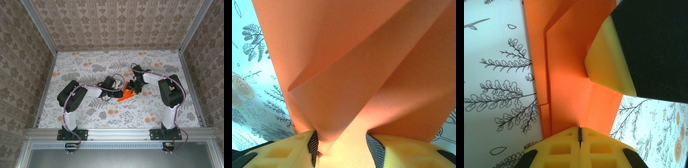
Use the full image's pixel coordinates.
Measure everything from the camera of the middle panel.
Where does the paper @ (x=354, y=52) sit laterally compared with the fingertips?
The lateral offset of the paper @ (x=354, y=52) from the gripper fingertips is 0.3 centimeters right.
